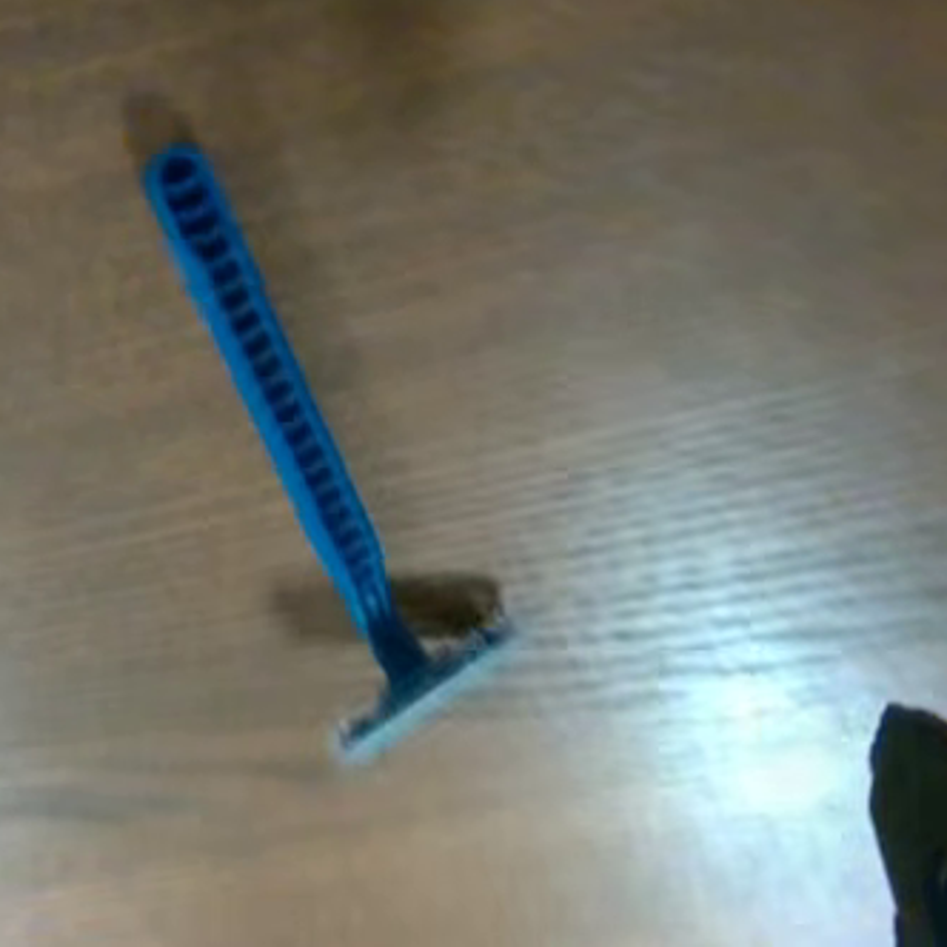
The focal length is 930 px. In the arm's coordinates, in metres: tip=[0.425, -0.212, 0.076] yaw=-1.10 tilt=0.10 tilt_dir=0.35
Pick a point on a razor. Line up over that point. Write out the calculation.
Razor: at (400, 668)
Where the gripper would land: (374, 468)
Error right in the picture ≈ 0.006 m
Error up in the picture ≈ -0.040 m
Picture right, in the arm's axes = (cos(yaw), sin(yaw)) = (cos(-1.10), sin(-1.10)) = (0.454, -0.891)
Picture up, in the arm's axes = (-sin(yaw), cos(yaw)) = (0.891, 0.454)
Move = error right * picture right + error up * picture up = 0.006 * (0.454, -0.891) + (-0.040) * (0.891, 0.454) = (-0.033, -0.024) m
Goal = tip + move = (0.425, -0.212) + (-0.033, -0.024) = (0.392, -0.236) m
Length of the move = sqrt((-0.033)^2 + (-0.024)^2) = 0.041 m
Lined up before moving (within 0.02 m)? 0.041 >= 0.02, so no
